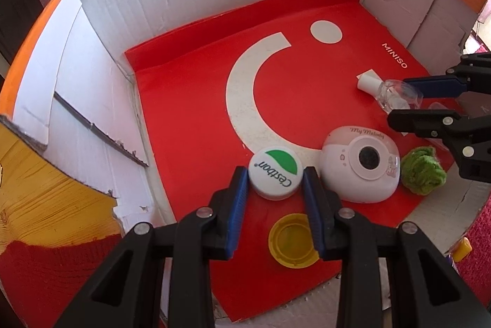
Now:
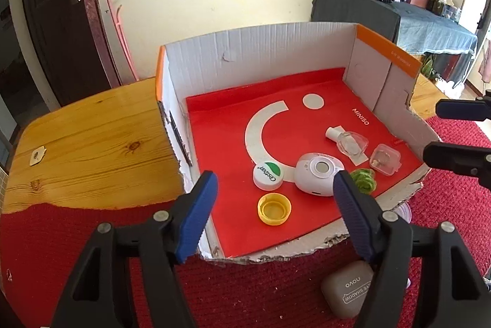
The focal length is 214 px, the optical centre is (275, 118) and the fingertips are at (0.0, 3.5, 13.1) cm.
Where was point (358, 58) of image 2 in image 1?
out of view
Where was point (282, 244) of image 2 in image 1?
[315, 294]
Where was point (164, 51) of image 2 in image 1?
out of view
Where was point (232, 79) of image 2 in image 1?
[196, 6]
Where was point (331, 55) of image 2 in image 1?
out of view
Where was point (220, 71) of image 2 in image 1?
out of view
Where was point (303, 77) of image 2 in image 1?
out of view
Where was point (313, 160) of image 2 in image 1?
[352, 144]
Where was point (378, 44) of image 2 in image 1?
out of view
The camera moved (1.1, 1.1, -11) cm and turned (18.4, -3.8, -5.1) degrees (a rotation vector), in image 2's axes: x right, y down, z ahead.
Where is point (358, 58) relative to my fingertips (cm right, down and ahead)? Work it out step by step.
In image 1: out of view, so can't triangulate
Depth ~ 31.2 cm
Right of the camera ~ 13.2 cm
Down from the camera ~ -9.5 cm
Offset = (right, down, depth) - fingertips = (13.2, -9.5, 31.2) - (0.0, 3.5, 13.1) = (13.2, -13.0, 18.1) cm
Would closing now pinch that exact spot? no
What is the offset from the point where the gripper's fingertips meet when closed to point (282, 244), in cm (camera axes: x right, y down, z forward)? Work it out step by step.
In image 1: (315, 294)
Lens distortion: too large to triangulate
Depth ~ 16.6 cm
Right of the camera ~ 0.6 cm
Down from the camera ~ 11.1 cm
Offset = (right, down, depth) - fingertips = (0.6, 11.1, 16.6) - (0.0, 3.5, 13.1) = (0.6, 7.6, 3.5) cm
Would closing now pinch that exact spot? no
